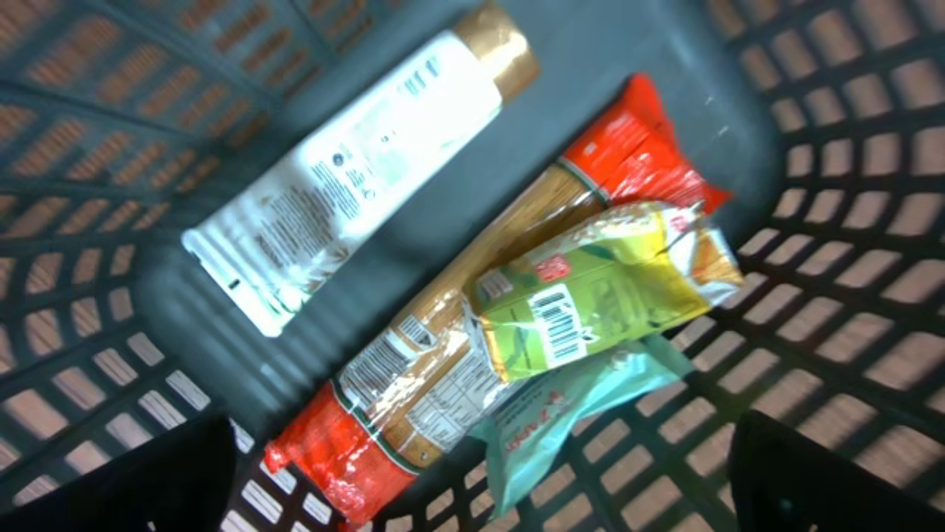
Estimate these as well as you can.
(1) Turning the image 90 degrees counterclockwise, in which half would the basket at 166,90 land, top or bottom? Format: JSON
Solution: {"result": "bottom"}
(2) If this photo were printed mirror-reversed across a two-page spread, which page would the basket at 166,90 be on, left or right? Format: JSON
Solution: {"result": "right"}
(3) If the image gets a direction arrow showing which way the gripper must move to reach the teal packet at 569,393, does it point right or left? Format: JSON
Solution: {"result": "right"}
